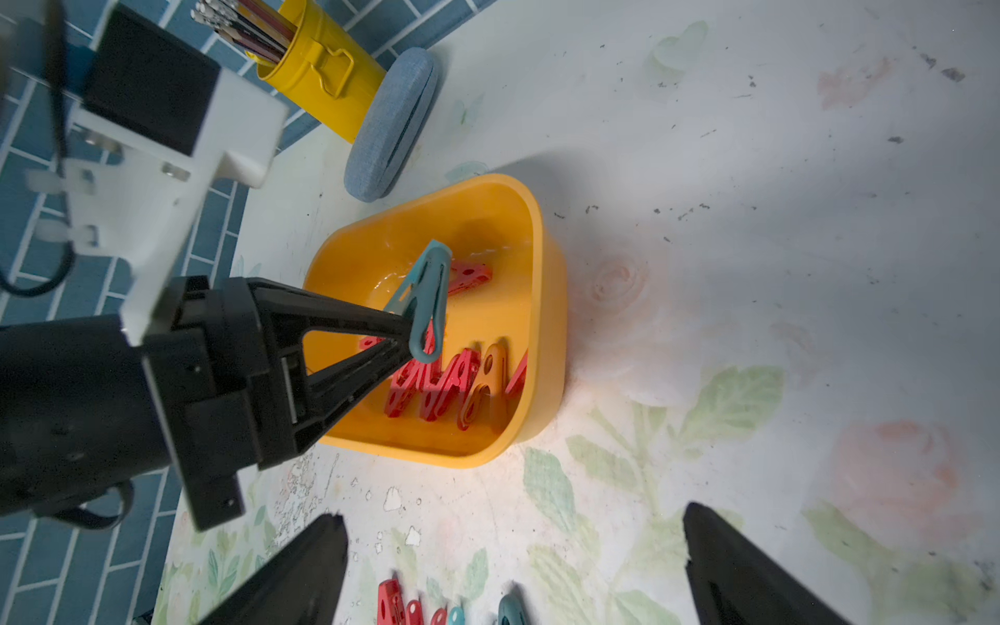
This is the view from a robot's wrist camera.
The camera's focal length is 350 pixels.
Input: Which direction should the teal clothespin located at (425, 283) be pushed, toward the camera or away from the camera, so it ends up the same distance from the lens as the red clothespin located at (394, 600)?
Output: away from the camera
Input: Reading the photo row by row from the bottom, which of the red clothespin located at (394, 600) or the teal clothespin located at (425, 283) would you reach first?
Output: the red clothespin
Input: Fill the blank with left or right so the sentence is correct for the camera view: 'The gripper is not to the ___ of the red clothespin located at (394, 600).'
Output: left
